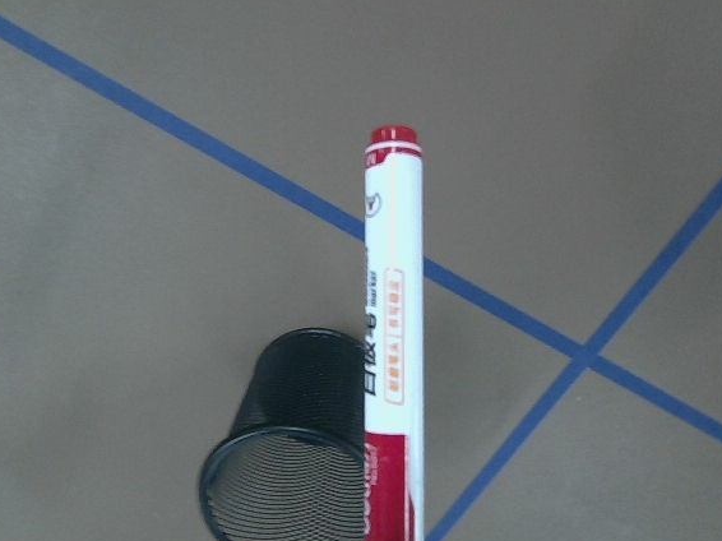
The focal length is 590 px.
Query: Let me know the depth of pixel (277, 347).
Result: 32.7 cm
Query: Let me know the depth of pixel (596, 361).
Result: 34.4 cm
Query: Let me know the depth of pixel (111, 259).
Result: 34.2 cm
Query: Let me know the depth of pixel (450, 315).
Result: 33.9 cm
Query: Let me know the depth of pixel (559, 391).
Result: 35.5 cm
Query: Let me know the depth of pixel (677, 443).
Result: 36.0 cm
